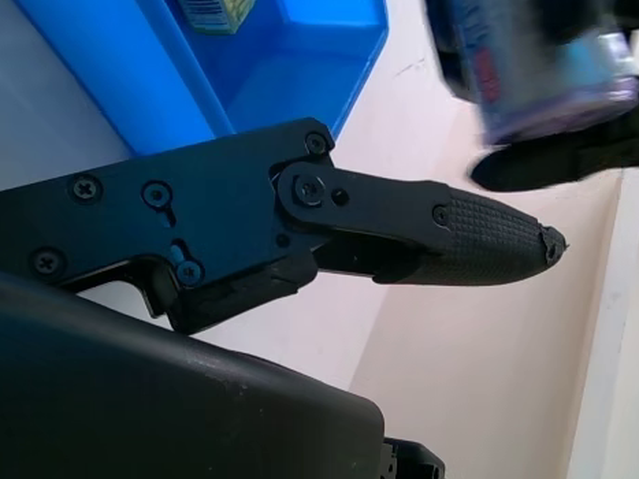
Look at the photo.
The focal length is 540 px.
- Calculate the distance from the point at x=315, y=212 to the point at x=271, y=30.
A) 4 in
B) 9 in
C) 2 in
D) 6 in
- B)
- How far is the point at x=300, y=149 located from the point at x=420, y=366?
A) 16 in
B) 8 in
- A)
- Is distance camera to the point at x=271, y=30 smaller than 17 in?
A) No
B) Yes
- B)
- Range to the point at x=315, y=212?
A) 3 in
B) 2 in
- A)
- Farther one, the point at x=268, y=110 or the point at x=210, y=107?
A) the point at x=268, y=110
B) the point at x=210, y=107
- A)
